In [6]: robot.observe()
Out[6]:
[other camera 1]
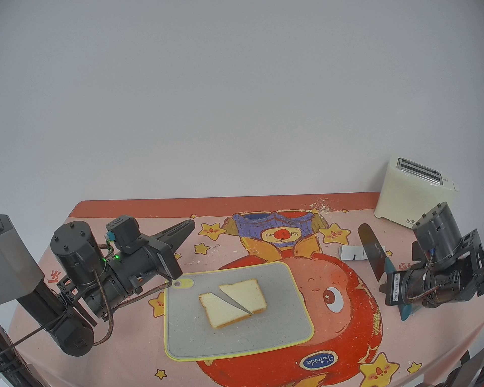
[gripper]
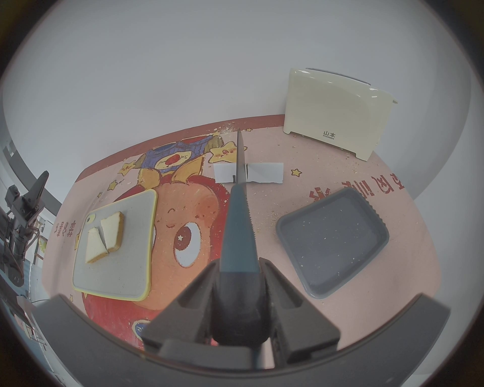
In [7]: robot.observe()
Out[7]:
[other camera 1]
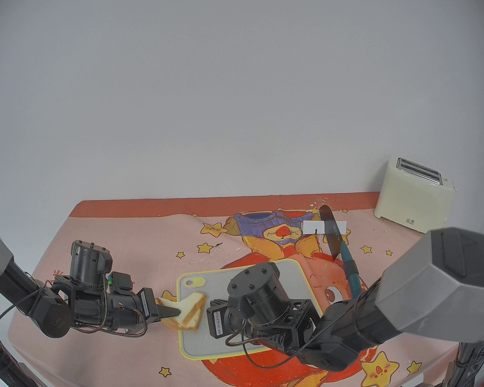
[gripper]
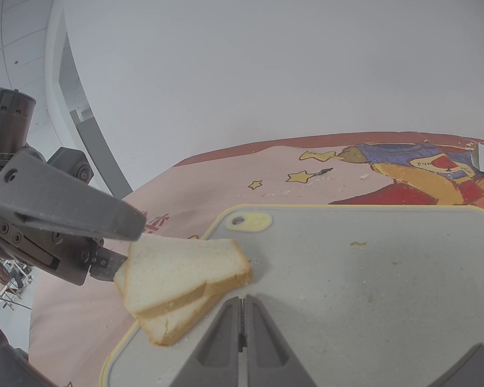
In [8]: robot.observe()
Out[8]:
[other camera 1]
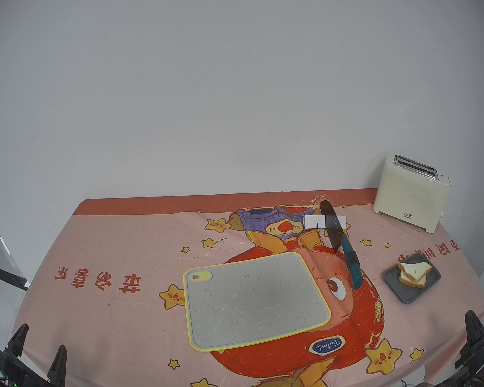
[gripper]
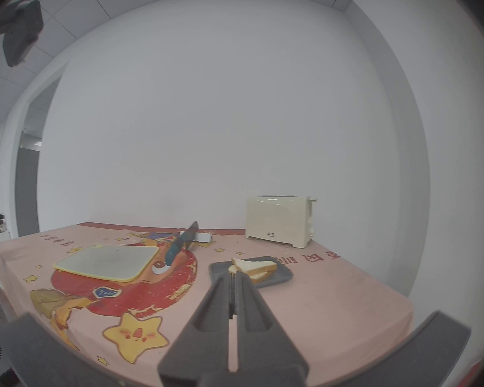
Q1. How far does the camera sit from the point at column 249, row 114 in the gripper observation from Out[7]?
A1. Approximately 436mm.

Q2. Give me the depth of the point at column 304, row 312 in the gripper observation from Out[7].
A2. Approximately 71mm.

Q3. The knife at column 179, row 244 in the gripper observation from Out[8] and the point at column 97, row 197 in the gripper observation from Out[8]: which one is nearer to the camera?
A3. The knife at column 179, row 244 in the gripper observation from Out[8].

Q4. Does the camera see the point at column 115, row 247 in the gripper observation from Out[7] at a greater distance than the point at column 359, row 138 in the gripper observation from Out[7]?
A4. No.

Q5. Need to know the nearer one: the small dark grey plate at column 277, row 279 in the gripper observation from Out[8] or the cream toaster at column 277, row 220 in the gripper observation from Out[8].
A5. The small dark grey plate.

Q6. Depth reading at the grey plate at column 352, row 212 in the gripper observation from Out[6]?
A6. Approximately 162mm.

